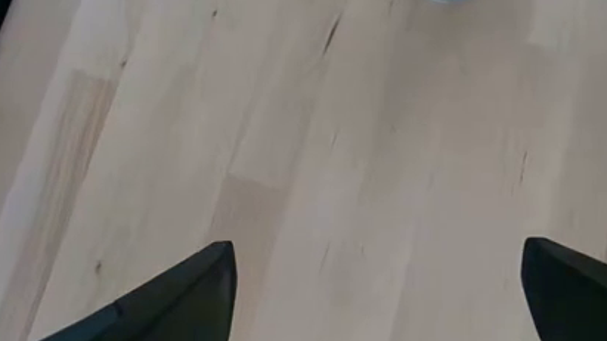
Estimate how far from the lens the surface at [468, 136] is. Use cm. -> 35.3 cm
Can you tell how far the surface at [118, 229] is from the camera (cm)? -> 33.7 cm
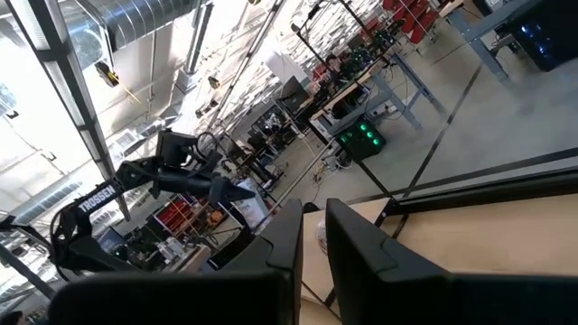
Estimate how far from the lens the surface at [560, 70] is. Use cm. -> 222.6 cm
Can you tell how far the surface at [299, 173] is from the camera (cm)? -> 433.9 cm
